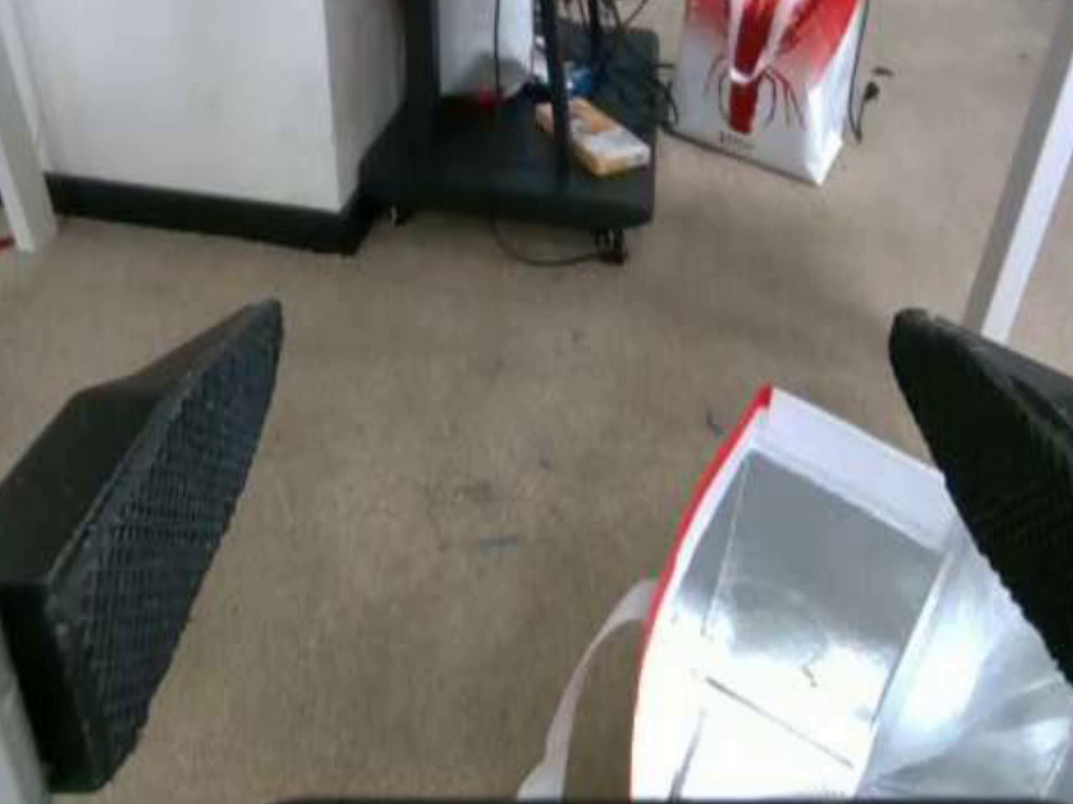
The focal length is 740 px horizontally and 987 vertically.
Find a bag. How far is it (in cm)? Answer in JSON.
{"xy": [774, 9], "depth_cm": 115.9}
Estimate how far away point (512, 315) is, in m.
0.93
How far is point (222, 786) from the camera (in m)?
0.50
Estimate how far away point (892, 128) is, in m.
1.43
